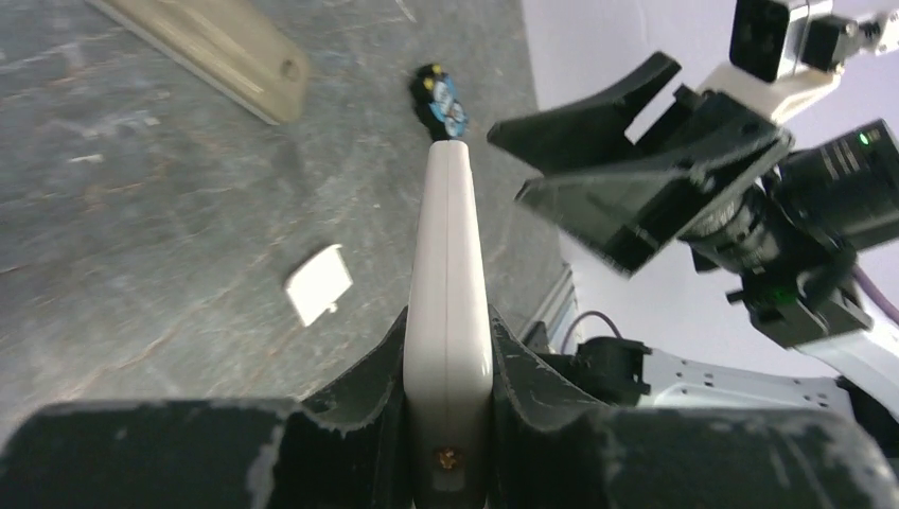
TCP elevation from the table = 15 cm
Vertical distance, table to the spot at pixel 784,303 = 27 cm
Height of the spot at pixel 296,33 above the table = 0 cm
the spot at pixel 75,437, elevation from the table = 18 cm
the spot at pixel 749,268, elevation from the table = 25 cm
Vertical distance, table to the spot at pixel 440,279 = 17 cm
